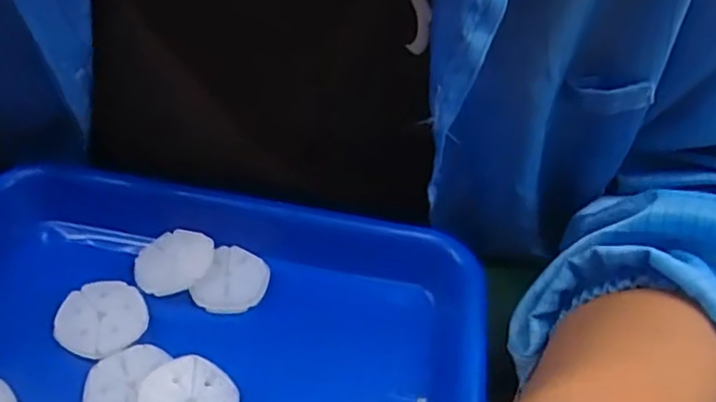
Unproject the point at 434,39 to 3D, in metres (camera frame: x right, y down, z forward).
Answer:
(0.030, -0.064, 0.266)

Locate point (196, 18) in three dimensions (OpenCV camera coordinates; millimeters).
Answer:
(-72, -82, 298)

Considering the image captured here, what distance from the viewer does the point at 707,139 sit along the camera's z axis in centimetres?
27.7

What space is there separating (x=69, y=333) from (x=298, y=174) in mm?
130

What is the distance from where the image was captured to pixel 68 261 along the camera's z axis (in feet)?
1.122

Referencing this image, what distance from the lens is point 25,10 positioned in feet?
0.851

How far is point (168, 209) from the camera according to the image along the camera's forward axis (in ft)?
1.156

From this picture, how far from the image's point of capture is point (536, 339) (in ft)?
0.889

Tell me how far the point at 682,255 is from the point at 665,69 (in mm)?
72

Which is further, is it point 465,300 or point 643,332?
point 465,300

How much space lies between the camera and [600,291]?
10.38 inches

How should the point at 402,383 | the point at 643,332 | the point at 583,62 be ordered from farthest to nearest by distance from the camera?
the point at 402,383
the point at 583,62
the point at 643,332

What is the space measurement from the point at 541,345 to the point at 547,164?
8.4 cm

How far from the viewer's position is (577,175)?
315 millimetres

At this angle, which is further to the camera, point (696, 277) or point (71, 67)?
point (71, 67)

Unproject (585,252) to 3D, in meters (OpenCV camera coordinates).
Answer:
(0.089, 0.020, 0.262)

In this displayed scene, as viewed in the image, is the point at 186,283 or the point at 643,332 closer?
the point at 643,332

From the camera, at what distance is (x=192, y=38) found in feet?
0.990

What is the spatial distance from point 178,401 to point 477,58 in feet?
0.581

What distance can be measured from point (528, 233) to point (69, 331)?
223mm

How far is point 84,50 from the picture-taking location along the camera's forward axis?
0.957 ft

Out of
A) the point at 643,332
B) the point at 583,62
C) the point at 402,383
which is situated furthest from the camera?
the point at 402,383

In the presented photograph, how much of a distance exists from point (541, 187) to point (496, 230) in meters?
0.039
